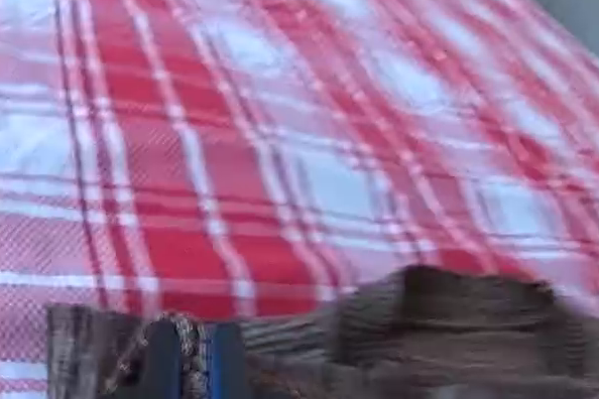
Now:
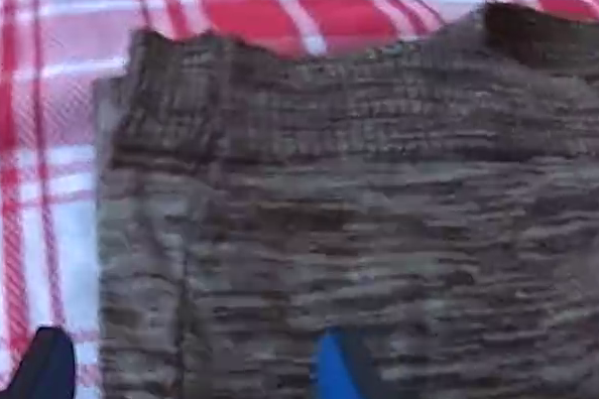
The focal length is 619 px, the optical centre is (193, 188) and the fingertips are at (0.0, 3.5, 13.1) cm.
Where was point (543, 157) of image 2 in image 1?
out of view
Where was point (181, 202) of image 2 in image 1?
out of view
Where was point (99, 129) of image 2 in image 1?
[53, 357]
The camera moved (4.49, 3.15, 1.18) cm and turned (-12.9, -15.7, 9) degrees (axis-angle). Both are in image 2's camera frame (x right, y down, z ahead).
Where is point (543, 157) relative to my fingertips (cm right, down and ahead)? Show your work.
Match in image 1: out of view, so can't triangulate
Estimated depth ≈ 18.8 cm
Right of the camera ≈ 12.0 cm
Down from the camera ≈ -1.1 cm
From the fingertips = (right, down, depth) - fingertips = (12.0, -1.1, 18.8) - (0.0, 3.5, 13.1) = (12.0, -4.6, 5.7) cm
Between the fingers? no
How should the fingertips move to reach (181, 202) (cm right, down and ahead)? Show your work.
Match in image 1: out of view, so can't triangulate
Estimated depth ≈ 17.3 cm
Right of the camera = (x - centre x) * depth / focal length = (181 - 193) * 17.3 / 619 = -0.3 cm
Down from the camera = (y - centre y) * depth / focal length = (202 - 188) * 17.3 / 619 = 0.4 cm
From the fingertips = (right, down, depth) - fingertips = (-0.3, 0.4, 17.3) - (0.0, 3.5, 13.1) = (-0.3, -3.1, 4.2) cm
Between the fingers? no
